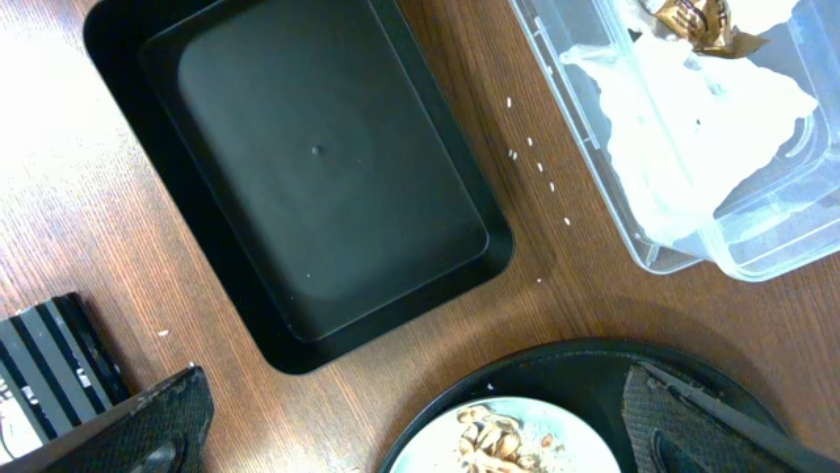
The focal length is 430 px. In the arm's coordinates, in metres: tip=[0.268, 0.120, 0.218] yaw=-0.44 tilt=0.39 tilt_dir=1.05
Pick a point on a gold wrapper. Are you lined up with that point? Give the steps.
Gold wrapper: at (710, 40)
Going straight down, the gripper lands at: (408, 261)
Error right in the picture ≈ 0.207 m
Error up in the picture ≈ 0.159 m
Picture right, in the arm's axes = (cos(yaw), sin(yaw)) = (cos(-0.44), sin(-0.44)) = (0.905, -0.426)
Picture up, in the arm's axes = (-sin(yaw), cos(yaw)) = (0.426, 0.905)
Move = error right · picture right + error up · picture up = 0.207 · (0.905, -0.426) + 0.159 · (0.426, 0.905) = (0.255, 0.056) m
New position = tip + move = (0.268, 0.120) + (0.255, 0.056) = (0.523, 0.176) m
Distance to move = √(0.255² + 0.056²) = 0.261 m
Lined up (within 0.02 m)? 0.261 ≥ 0.02, so no
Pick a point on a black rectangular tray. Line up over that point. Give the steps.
Black rectangular tray: at (278, 96)
Going straight down, the gripper lands at: (408, 261)
Error right in the picture ≈ -0.095 m
Error up in the picture ≈ 0.120 m
Picture right, in the arm's axes = (cos(yaw), sin(yaw)) = (cos(-0.44), sin(-0.44)) = (0.905, -0.426)
Picture up, in the arm's axes = (-sin(yaw), cos(yaw)) = (0.426, 0.905)
Move = error right · picture right + error up · picture up = -0.095 · (0.905, -0.426) + 0.120 · (0.426, 0.905) = (-0.035, 0.149) m
New position = tip + move = (0.268, 0.120) + (-0.035, 0.149) = (0.233, 0.269) m
Distance to move = √((-0.035)² + 0.149²) = 0.153 m
Lined up to begin with (within 0.02 m)? 0.153 ≥ 0.02, so no
